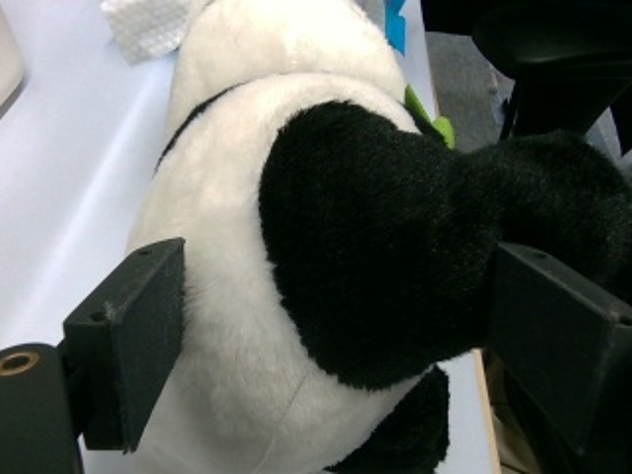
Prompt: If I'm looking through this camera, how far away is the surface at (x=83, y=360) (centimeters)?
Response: Looks like 6.4 cm.

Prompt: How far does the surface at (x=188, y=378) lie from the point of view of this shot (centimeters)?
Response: Depth: 9.9 cm.

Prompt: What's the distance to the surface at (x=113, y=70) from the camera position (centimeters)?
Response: It's about 33.1 cm away.

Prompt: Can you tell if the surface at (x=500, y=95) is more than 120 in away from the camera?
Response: No

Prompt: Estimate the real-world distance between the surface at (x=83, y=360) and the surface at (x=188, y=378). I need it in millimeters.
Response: Around 38 mm, point to point.

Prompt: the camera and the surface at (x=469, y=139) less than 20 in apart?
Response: No

